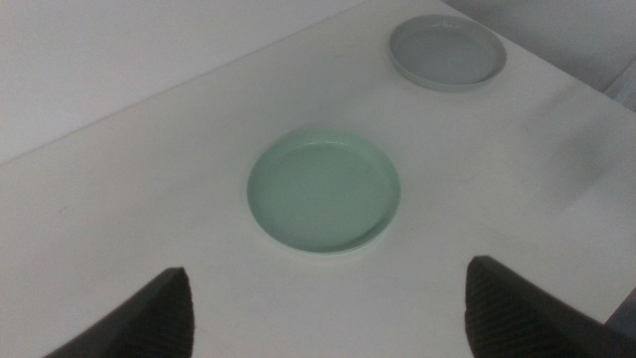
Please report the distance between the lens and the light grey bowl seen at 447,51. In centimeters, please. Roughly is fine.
75 centimeters
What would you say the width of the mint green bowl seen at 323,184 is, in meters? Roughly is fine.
0.19 meters
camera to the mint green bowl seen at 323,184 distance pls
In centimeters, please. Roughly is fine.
58 centimeters
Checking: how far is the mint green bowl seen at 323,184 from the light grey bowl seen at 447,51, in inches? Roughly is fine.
14 inches
